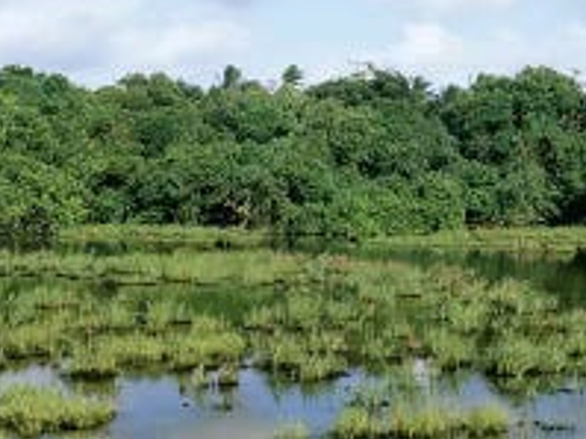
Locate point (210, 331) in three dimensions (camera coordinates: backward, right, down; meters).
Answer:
(-31.33, -1.84, 2.53)

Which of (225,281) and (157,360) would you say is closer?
(157,360)

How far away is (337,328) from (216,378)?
292 inches

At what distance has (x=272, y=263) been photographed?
49.1m

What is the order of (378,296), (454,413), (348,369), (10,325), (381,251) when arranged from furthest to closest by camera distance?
(381,251)
(378,296)
(10,325)
(348,369)
(454,413)

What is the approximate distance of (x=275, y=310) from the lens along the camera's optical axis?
1406 inches

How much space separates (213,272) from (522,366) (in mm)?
21555

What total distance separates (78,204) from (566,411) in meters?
55.3

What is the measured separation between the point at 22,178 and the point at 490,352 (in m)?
50.6

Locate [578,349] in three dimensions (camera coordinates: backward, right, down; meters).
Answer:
(-29.45, 6.20, 2.81)

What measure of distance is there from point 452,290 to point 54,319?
43.3 ft

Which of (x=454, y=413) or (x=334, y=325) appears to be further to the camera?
(x=334, y=325)

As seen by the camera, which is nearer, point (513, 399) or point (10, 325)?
point (513, 399)

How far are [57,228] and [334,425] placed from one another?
58.0m

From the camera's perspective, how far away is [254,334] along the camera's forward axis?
32.0 m

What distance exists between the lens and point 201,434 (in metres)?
20.7

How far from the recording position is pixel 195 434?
68.1ft

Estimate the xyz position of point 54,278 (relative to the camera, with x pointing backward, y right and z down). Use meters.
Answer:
(-46.39, -7.89, 1.95)

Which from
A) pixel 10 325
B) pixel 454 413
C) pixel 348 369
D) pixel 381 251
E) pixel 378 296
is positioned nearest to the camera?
pixel 454 413

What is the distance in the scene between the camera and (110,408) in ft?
73.1

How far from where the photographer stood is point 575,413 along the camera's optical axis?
2230 centimetres

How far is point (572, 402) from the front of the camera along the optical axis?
23429mm

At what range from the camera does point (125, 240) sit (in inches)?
2874
